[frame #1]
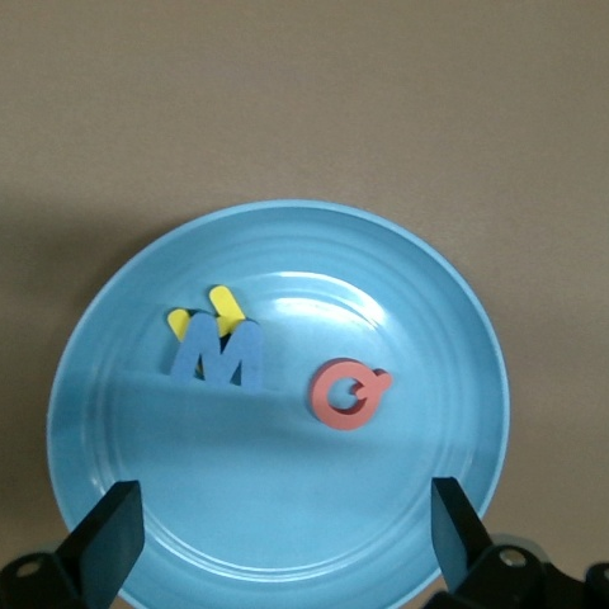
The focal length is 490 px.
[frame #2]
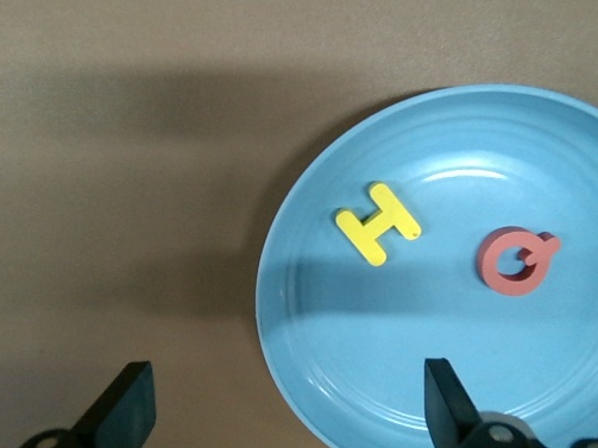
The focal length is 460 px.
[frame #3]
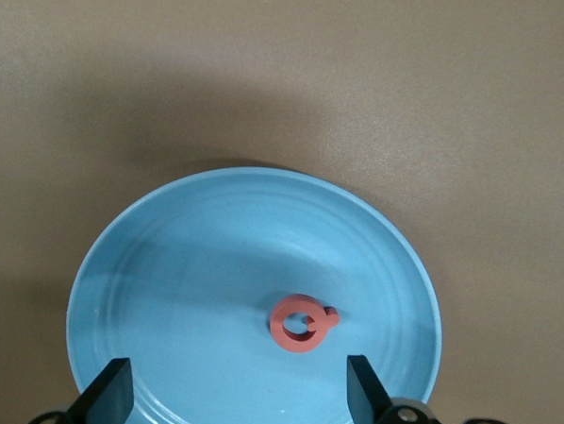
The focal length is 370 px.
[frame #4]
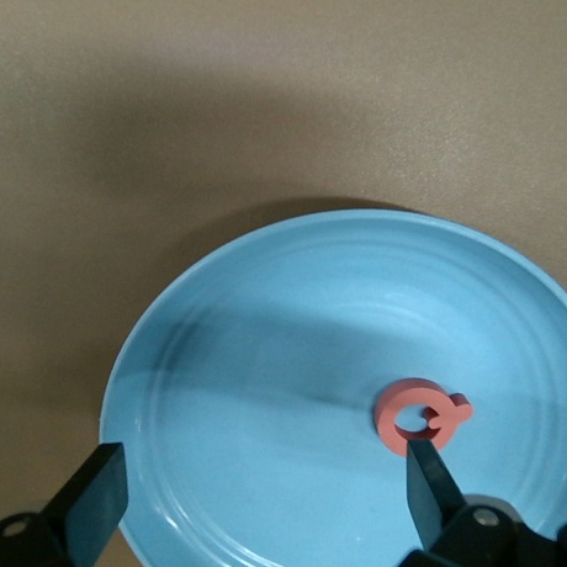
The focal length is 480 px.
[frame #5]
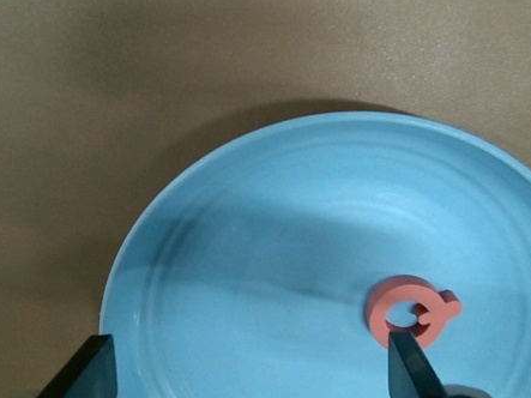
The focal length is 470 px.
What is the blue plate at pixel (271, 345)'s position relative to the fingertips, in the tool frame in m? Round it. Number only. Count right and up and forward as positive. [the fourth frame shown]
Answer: +0.00, +0.03, +0.03
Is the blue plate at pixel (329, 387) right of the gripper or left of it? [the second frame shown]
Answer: right
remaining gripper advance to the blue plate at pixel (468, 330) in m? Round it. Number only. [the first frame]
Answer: 0.06
